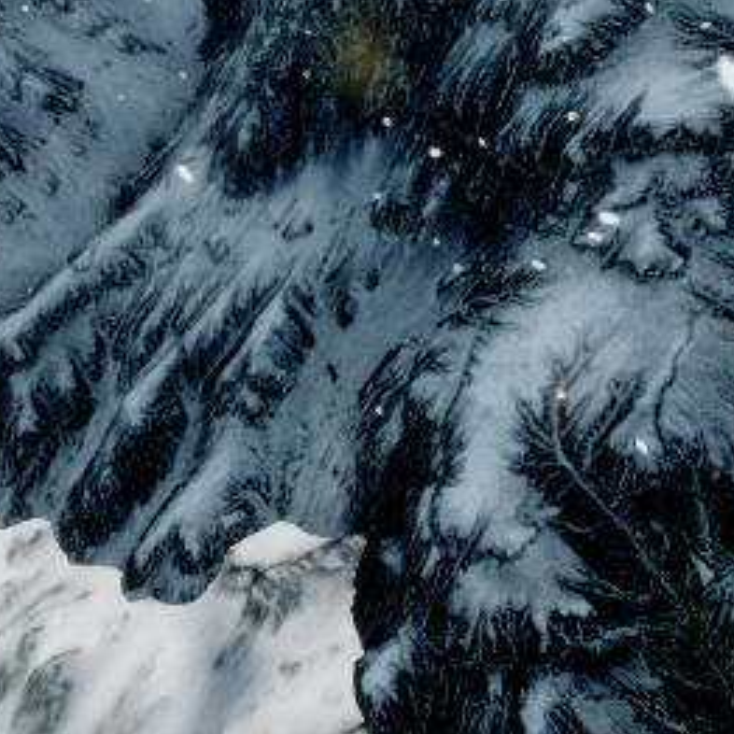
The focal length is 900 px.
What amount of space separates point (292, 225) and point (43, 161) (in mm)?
7015

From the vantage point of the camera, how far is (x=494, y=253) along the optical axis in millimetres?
7085

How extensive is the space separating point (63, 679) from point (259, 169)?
549cm

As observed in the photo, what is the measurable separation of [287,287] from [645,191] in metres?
4.34

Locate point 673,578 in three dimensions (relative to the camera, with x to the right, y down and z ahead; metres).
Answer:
(1.58, 1.04, 4.73)

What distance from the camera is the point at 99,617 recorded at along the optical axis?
8.47 metres

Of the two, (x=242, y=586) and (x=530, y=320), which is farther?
(x=242, y=586)

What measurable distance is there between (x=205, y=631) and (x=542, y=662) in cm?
346

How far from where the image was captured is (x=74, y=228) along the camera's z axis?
14.5 m

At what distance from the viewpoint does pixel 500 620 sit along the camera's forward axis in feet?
16.4

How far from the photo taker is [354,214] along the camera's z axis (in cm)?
906

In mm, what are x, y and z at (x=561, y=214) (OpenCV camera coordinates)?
(1456, -1150, 6462)

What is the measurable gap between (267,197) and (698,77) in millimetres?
5614

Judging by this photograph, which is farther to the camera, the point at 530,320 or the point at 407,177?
the point at 407,177

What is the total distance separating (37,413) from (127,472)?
2223 mm

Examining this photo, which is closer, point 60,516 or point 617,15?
point 617,15

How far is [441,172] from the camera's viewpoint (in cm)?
821

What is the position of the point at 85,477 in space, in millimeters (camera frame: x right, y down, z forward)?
(-2783, 1005, 9718)

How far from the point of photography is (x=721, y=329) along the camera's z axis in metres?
5.07

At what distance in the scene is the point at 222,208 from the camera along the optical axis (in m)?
10.9

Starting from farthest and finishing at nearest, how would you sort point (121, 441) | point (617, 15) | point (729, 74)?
point (121, 441), point (617, 15), point (729, 74)

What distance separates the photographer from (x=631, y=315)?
548cm

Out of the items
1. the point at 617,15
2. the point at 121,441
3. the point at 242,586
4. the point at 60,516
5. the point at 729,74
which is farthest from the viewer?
the point at 60,516
